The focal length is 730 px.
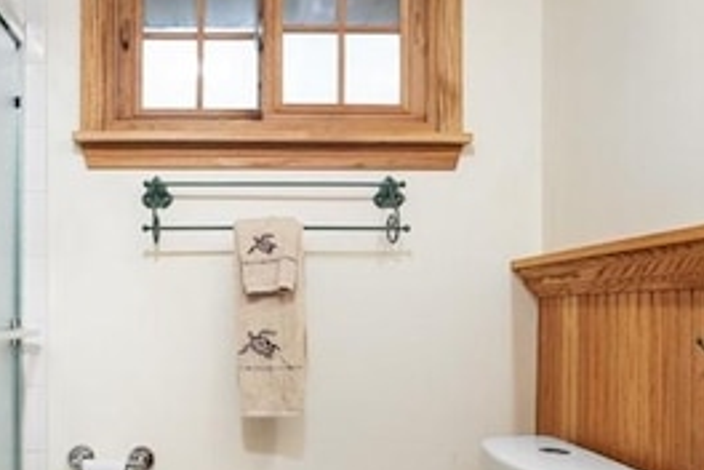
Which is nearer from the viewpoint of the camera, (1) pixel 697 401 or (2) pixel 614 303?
(1) pixel 697 401

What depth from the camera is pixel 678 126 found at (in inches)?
55.8

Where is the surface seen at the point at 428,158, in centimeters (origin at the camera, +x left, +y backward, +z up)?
(-17, -187, 18)

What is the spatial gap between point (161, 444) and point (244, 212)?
0.60 metres

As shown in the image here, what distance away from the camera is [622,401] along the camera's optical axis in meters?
1.48

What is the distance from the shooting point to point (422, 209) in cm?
186

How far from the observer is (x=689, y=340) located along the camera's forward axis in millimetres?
1305

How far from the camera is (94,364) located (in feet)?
5.48

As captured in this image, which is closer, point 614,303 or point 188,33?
point 614,303

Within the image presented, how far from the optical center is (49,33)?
5.64 feet

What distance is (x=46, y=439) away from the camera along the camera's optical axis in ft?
5.32

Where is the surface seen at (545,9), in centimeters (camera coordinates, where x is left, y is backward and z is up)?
(-44, -196, 53)

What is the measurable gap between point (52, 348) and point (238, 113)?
2.46 ft

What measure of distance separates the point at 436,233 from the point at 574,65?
0.47 metres

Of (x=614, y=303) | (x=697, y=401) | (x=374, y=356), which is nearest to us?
(x=697, y=401)

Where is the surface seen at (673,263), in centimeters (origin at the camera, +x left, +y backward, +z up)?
(-51, -132, -6)

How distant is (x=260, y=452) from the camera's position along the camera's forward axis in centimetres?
172

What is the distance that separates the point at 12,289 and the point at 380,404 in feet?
3.07

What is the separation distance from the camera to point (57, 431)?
64.2 inches

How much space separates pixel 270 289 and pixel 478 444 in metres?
0.65

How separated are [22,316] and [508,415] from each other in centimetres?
122

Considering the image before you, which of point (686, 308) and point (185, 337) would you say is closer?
point (686, 308)

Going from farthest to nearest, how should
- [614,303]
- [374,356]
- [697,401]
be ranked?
[374,356] → [614,303] → [697,401]
